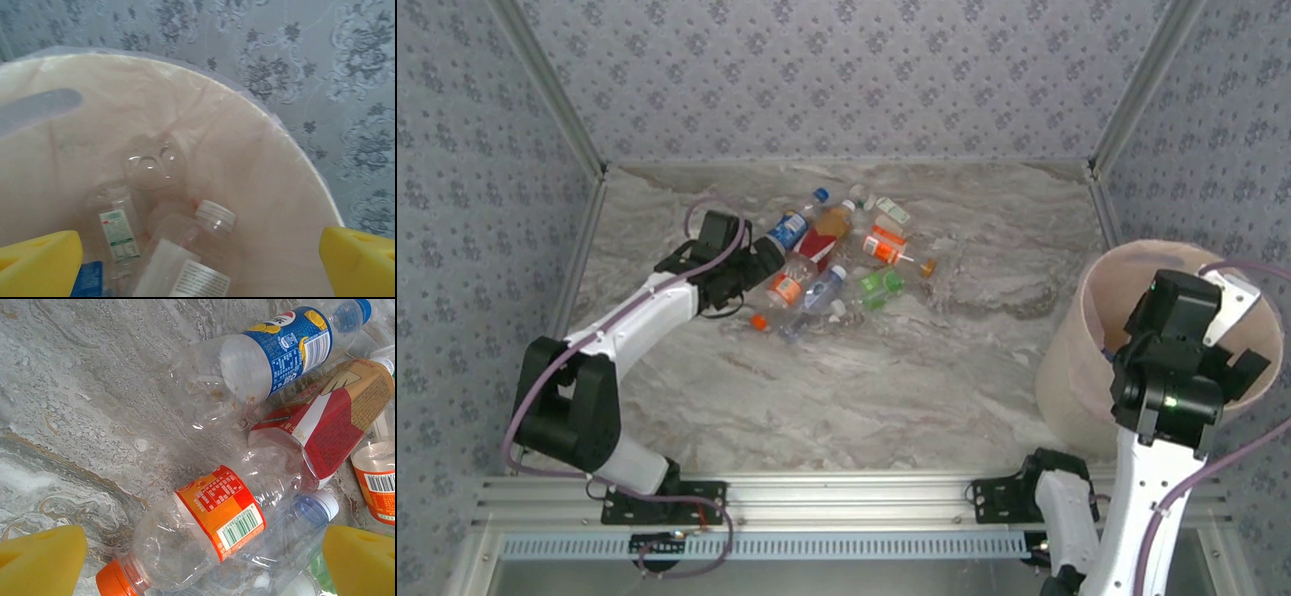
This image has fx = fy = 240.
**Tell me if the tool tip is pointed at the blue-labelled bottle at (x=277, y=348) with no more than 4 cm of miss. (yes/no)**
No

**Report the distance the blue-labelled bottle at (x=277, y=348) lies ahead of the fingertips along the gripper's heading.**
Looks like 11.8 cm.

